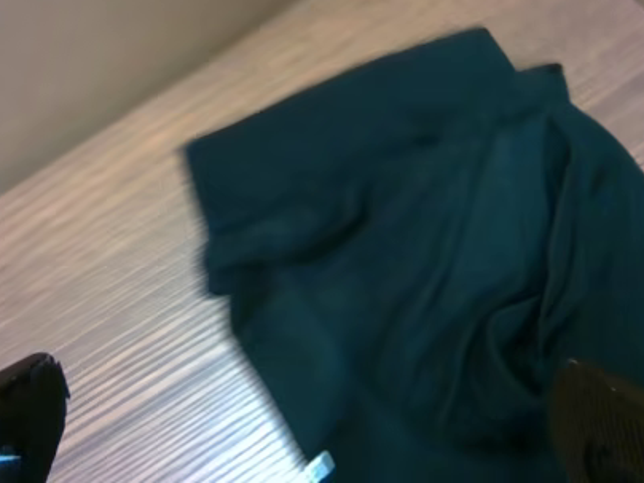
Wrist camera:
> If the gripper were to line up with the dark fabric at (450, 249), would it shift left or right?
right
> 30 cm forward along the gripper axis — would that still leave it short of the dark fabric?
no
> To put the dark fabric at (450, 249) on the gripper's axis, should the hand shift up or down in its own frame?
down
